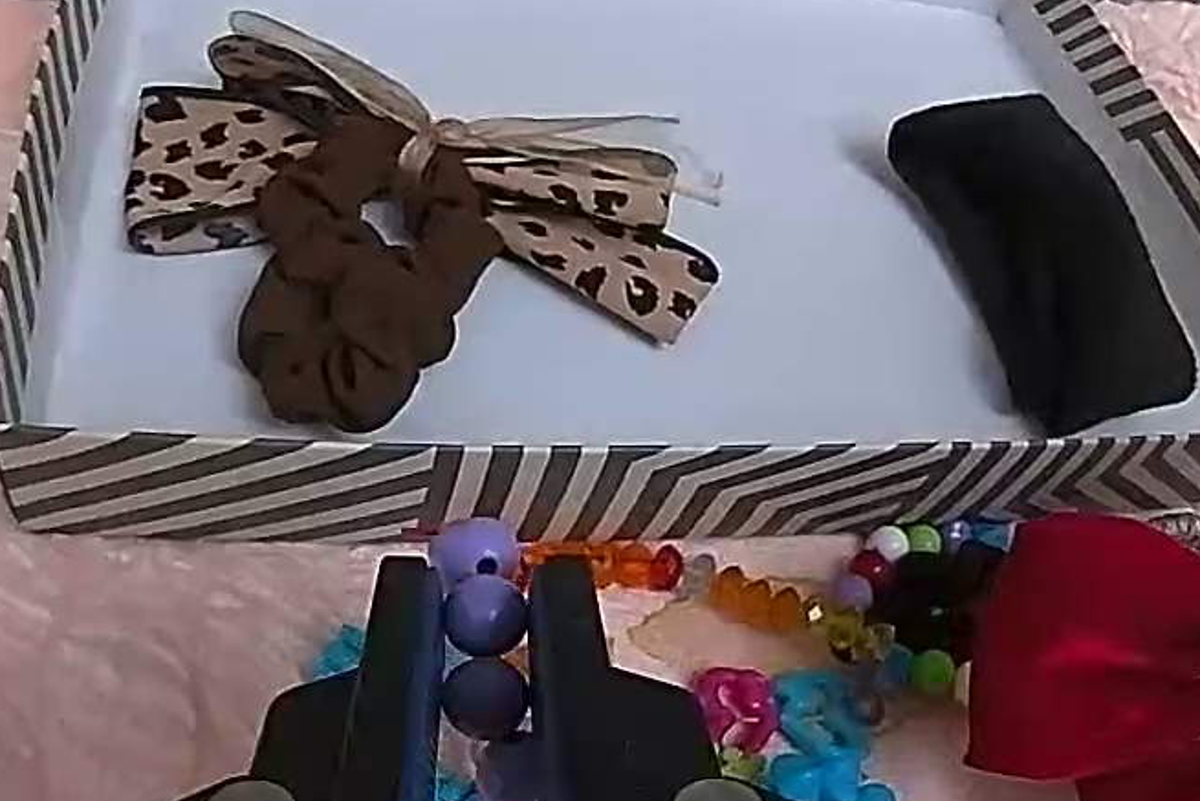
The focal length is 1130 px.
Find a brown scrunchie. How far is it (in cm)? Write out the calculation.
Location: (341, 321)
Endpoints: (258, 230), (453, 332)
Size in the image = sqrt((453 - 258)**2 + (332 - 230)**2) = 220 px
Real size ~ 4.8 cm
Depth = focal length * real size / size in the image = 1130 * 4.8 / 220 = 24.7 cm
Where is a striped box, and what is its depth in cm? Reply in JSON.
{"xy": [77, 479], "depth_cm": 18.5}
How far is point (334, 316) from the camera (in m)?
0.230
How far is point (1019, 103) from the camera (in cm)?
30.3
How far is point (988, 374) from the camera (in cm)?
27.4
